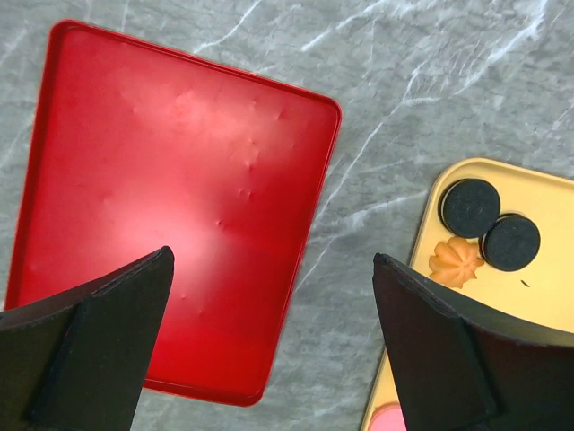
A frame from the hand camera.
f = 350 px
Distance from the claw tips to the yellow tray at (537, 203) is estimated at 25cm.
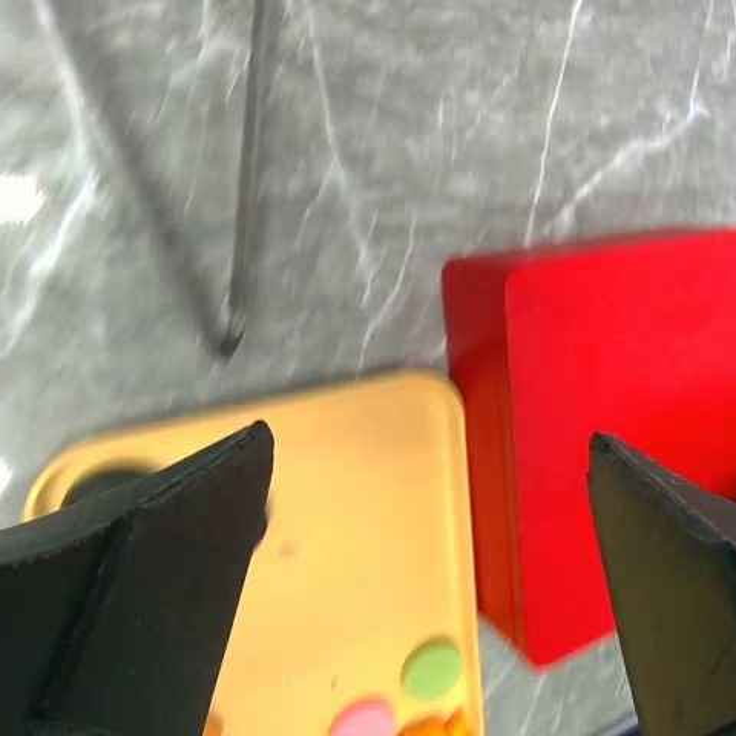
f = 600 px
Distance from the claw tips to the green cookie is estimated at 31cm.
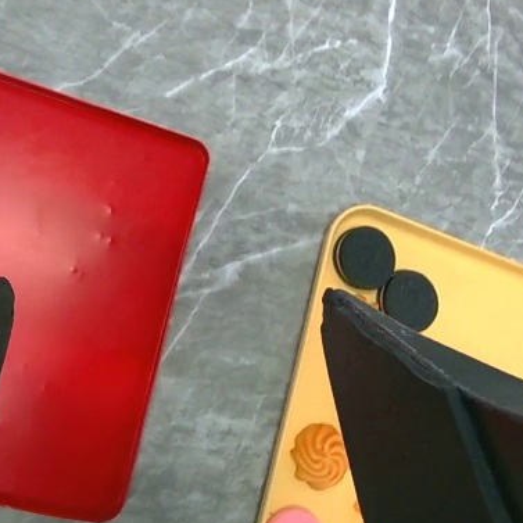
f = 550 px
Distance from the claw tips to the red lid at (70, 328) is estimated at 20cm.
